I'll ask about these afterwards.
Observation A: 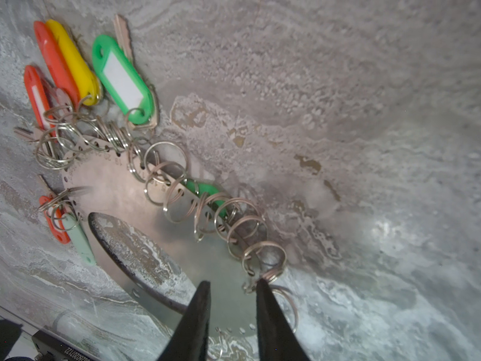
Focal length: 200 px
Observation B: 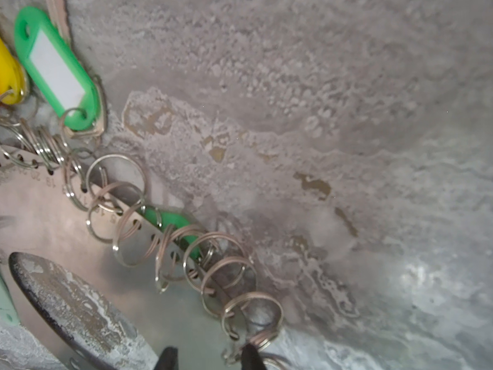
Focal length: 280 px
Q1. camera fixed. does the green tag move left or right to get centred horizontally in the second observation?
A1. Right.

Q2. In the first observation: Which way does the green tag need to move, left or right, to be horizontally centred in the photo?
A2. Right.

